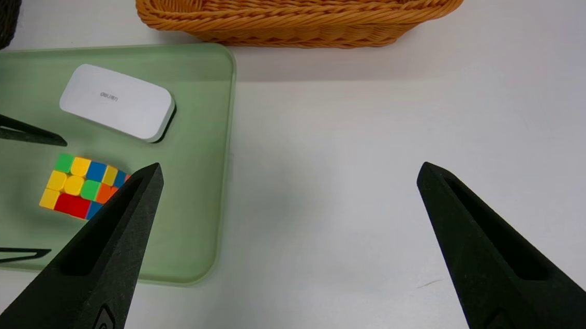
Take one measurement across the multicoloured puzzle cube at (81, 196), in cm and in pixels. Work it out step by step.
True size ≈ 5.4 cm
Edge pixels: (75, 216), (93, 161)
Apparent size = √((93 − 75)² + (216 − 161)²) = 58 px
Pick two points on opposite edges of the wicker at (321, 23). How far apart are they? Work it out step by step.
True size ≈ 24.5 cm
Edge pixels: (146, 23), (418, 23)
Apparent size = 418 − 146 = 272 px
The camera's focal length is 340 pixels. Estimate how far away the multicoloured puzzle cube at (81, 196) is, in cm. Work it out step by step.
Depth = focal length × true size ÷ apparent size = 340 × 5.4 ÷ 58 = 31.7 cm
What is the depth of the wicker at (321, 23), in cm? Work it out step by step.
Depth = focal length × true size ÷ apparent size = 340 × 24.5 ÷ 272 = 30.6 cm
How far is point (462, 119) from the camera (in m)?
0.333
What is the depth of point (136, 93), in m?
0.358
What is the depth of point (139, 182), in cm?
10.7
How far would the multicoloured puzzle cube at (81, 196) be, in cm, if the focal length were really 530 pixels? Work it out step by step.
Depth = focal length × true size ÷ apparent size = 530 × 5.4 ÷ 58 = 49.3 cm
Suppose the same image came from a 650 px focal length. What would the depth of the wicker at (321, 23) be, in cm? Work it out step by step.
Depth = focal length × true size ÷ apparent size = 650 × 24.5 ÷ 272 = 58.5 cm
